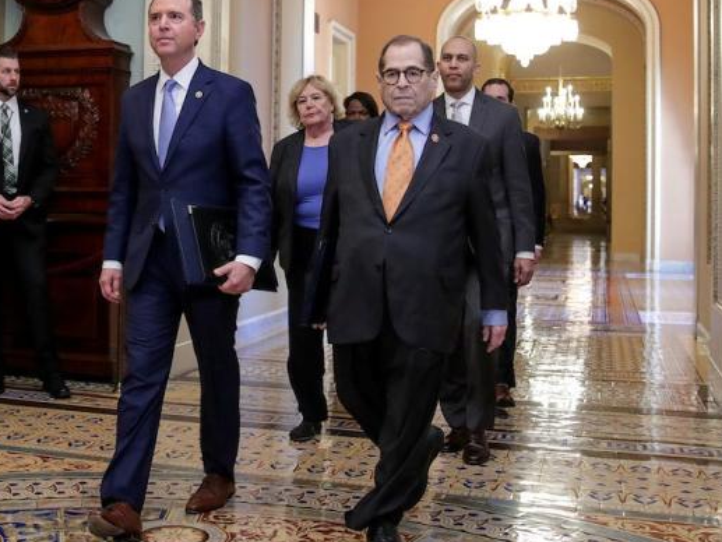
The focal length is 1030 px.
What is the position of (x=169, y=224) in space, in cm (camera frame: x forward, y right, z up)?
(288, -54, 13)

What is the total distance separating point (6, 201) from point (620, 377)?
3.62 meters

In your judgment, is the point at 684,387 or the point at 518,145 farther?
the point at 684,387

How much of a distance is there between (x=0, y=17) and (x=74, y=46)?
73 cm

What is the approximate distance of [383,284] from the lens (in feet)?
8.58

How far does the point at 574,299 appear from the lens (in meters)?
11.0

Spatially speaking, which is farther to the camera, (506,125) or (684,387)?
(684,387)

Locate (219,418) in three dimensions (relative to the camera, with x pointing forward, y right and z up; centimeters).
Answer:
(314, -43, -46)

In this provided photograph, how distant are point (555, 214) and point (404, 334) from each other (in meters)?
35.0

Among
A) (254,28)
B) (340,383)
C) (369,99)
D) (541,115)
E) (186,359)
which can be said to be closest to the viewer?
(340,383)

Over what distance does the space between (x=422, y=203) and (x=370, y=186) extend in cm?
15

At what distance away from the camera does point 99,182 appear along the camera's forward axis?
5515 millimetres

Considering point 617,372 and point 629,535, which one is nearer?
point 629,535

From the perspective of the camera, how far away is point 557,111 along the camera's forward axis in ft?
73.2

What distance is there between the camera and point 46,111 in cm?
557

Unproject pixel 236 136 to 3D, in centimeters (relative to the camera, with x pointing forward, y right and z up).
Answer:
(294, -36, 39)

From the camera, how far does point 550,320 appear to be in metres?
9.06

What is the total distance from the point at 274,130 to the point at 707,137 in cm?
317

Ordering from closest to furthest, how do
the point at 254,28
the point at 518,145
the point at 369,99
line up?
the point at 518,145 → the point at 369,99 → the point at 254,28

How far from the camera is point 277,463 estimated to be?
3832mm

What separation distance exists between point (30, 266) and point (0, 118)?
778 millimetres

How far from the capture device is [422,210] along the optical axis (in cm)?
264

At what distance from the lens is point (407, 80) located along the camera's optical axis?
266 cm
